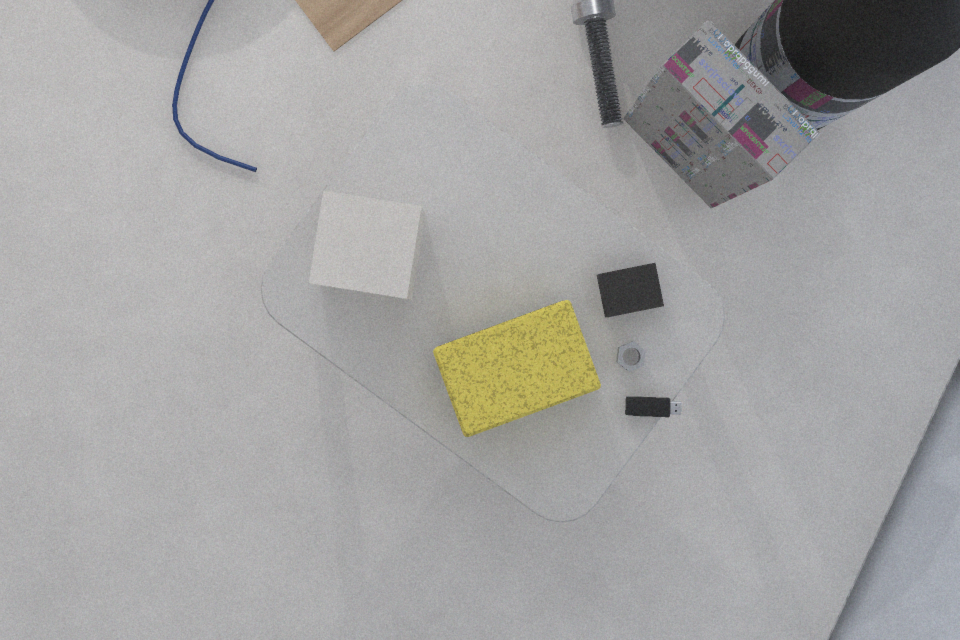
Prompt: From this vantage point, how far off is the box at column 718, row 119?
Response: It's 68.1cm away.

Prompt: Could you check if pixel column 758, row 118 is closer to the camera than 46cm? (Y/N)
Response: N.

Prompt: How far does the camera sit from the nut at column 637, row 363?
Response: Depth: 73.4cm.

Prompt: Which is closer: pixel column 641, row 544, the sponge at column 516, row 368?
Response: the sponge at column 516, row 368

